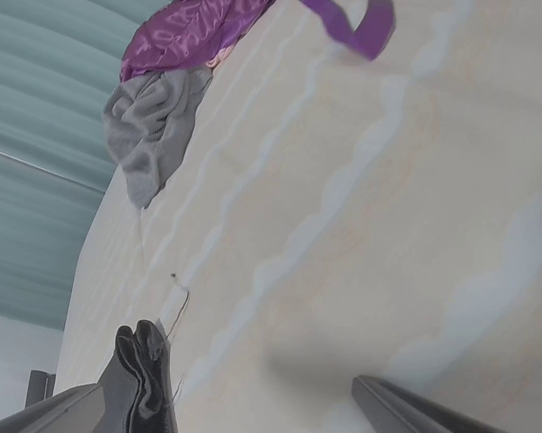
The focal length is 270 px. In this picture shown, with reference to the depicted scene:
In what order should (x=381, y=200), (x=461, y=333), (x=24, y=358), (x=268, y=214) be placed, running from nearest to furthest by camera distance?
(x=461, y=333)
(x=381, y=200)
(x=268, y=214)
(x=24, y=358)

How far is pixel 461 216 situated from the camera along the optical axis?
0.08m

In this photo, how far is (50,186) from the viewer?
137.9cm

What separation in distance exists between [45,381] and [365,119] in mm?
2821

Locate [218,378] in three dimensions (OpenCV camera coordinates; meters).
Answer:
(-0.028, 0.092, 0.136)

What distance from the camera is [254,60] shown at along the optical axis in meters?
0.28

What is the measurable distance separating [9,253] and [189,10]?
7.136ft

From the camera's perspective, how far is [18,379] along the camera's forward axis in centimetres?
151.9

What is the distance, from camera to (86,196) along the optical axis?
151.7cm

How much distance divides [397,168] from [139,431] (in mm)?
218

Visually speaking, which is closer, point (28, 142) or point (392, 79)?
point (392, 79)

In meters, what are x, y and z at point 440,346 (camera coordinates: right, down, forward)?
(0.053, 0.037, 0.072)

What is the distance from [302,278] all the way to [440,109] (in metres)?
0.09

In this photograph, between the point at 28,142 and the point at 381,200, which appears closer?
the point at 381,200

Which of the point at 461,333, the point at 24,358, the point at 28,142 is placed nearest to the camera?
the point at 461,333

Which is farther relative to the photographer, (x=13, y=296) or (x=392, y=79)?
(x=13, y=296)

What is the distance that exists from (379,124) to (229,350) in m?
0.14

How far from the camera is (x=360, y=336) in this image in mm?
93

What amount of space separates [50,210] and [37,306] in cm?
105.8

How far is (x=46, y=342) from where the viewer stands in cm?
179.1

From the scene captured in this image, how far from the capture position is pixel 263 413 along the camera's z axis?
105 mm

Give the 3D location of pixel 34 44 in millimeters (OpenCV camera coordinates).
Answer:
(-1148, -951, 964)

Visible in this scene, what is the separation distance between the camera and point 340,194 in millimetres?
127
